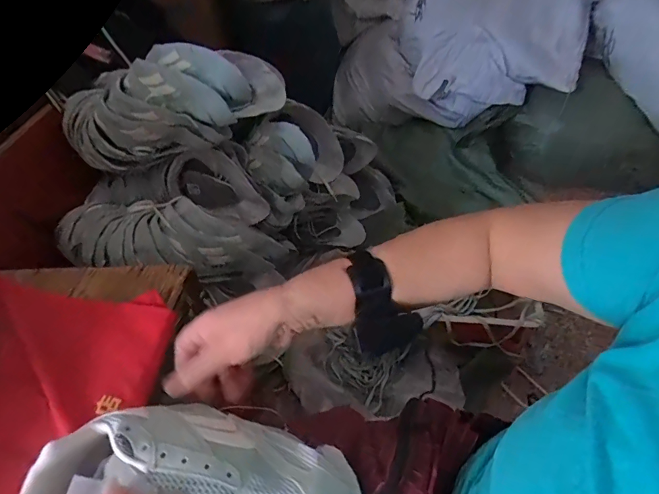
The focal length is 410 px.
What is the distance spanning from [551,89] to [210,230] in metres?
0.854

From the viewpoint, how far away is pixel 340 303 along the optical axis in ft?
1.263

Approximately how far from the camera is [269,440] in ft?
1.116

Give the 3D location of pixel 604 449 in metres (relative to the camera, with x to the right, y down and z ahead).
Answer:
(0.137, 0.101, 0.204)

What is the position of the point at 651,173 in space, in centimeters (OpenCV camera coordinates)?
(91.4, -20.8, 116.1)

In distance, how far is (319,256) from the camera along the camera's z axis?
1.078 meters

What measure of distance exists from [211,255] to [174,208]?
10.7 centimetres

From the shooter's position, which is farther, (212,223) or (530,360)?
(530,360)

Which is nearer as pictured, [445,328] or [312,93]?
[445,328]

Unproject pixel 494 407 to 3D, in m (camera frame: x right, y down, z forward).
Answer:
(0.319, 0.309, 0.789)

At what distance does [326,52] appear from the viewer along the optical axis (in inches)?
52.32

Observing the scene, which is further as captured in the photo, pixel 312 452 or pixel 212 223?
pixel 212 223

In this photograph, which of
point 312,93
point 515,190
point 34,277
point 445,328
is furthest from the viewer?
point 312,93

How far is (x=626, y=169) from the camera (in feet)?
3.795

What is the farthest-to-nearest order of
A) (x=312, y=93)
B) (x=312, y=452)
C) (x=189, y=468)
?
(x=312, y=93) > (x=312, y=452) > (x=189, y=468)

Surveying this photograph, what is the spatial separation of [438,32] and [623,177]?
688mm

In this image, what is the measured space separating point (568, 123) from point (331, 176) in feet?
2.169

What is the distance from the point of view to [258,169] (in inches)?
33.66

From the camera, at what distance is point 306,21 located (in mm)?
1246

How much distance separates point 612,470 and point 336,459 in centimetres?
19.9

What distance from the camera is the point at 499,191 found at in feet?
3.990

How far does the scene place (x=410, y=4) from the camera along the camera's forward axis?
42.82 inches

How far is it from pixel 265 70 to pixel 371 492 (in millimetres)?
740
